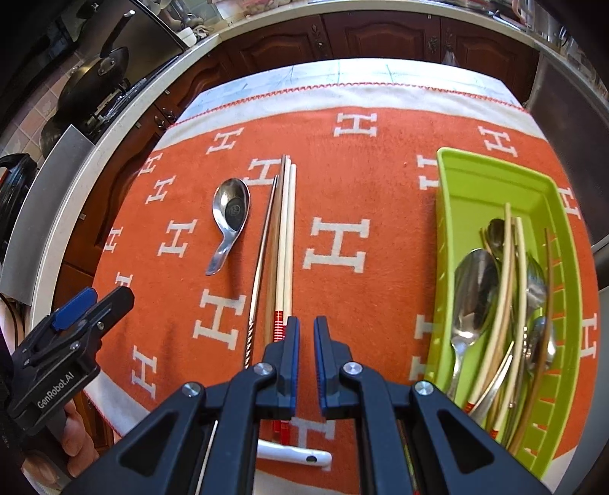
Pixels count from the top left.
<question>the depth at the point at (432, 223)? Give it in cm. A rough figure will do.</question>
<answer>16 cm.</answer>
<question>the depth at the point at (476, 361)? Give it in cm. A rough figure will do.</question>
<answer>11 cm.</answer>
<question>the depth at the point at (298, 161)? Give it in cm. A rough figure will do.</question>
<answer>22 cm.</answer>
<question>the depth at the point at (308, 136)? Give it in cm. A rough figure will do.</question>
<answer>23 cm.</answer>
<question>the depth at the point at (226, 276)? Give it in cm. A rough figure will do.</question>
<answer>19 cm.</answer>
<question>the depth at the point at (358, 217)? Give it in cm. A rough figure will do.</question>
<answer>18 cm.</answer>
